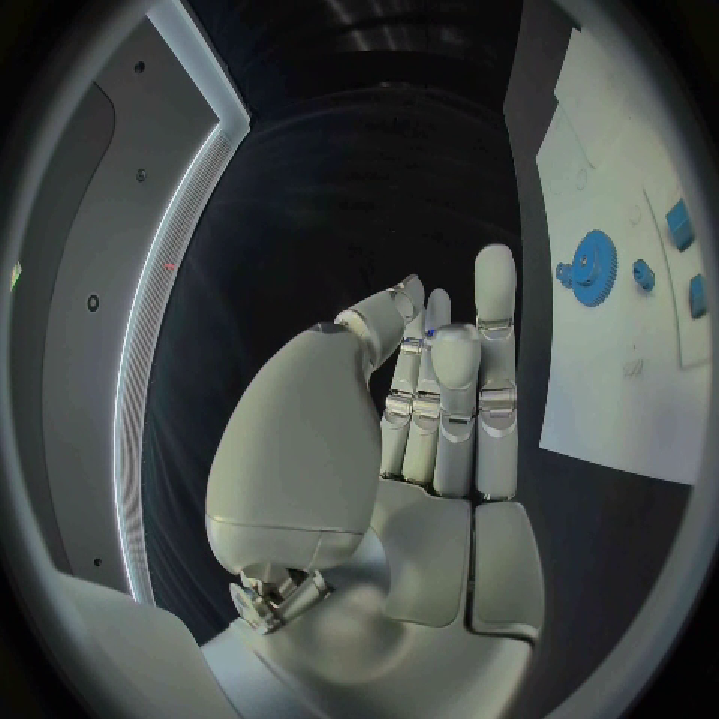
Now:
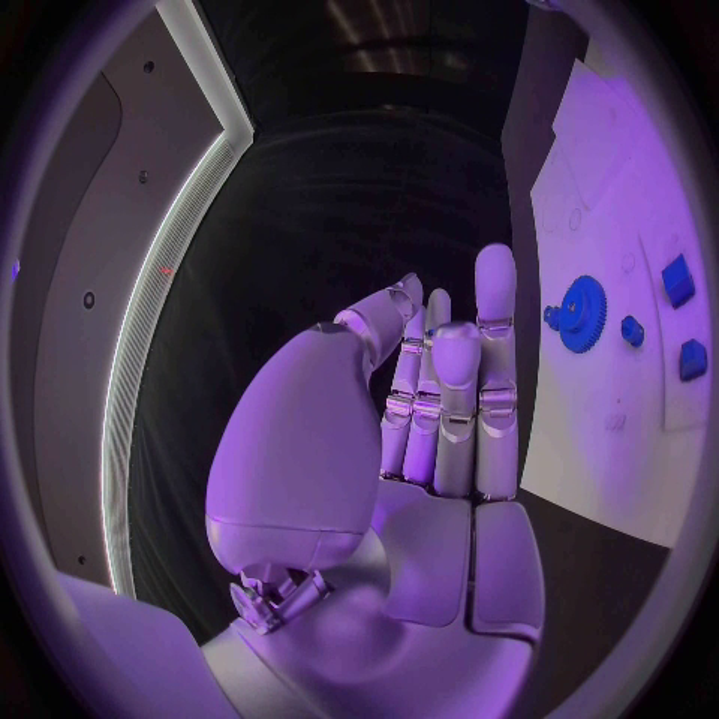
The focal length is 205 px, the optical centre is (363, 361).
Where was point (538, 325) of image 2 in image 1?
[550, 286]
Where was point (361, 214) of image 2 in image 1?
[364, 193]
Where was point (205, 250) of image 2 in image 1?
[207, 243]
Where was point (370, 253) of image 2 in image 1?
[375, 230]
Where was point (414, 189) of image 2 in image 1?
[416, 164]
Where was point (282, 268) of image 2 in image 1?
[286, 252]
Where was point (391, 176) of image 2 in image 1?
[392, 152]
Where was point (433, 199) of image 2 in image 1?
[436, 174]
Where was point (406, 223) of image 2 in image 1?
[410, 199]
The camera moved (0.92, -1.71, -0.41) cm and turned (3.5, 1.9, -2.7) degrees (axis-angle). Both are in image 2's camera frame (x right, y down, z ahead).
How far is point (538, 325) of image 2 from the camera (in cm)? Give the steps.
In image 1: (550, 286)
Lens distortion: too large to triangulate
Depth ≈ 22.5 cm
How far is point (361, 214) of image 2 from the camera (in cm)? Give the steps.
In image 1: (364, 193)
Lens distortion: too large to triangulate
Depth ≈ 71.1 cm
